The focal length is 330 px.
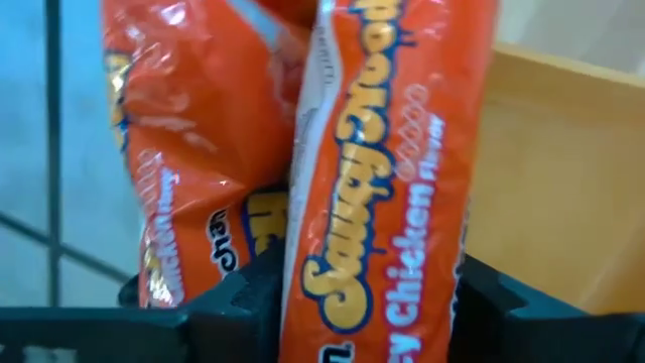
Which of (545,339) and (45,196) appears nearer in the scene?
(545,339)

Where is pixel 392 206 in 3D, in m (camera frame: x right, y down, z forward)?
(0.013, 0.004, 0.062)

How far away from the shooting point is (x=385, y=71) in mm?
63

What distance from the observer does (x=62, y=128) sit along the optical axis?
1276mm

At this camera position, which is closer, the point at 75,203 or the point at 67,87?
the point at 67,87

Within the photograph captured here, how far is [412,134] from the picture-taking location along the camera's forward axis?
0.062m

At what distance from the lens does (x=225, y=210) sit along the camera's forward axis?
0.295 ft

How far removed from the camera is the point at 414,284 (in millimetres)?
62

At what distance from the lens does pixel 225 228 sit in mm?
90

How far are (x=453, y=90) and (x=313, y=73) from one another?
0.096 feet

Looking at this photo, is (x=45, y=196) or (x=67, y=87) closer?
(x=67, y=87)

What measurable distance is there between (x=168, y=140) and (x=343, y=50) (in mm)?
51

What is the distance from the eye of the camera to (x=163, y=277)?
0.282ft

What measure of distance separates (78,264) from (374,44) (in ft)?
6.128

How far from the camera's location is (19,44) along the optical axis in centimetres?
121.1

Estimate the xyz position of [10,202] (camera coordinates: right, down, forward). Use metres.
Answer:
(-1.457, 0.080, 1.495)

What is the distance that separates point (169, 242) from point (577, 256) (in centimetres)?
18.4

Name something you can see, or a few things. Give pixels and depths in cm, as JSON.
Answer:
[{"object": "orange Maruchan packet", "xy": [387, 183], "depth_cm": 6.2}]
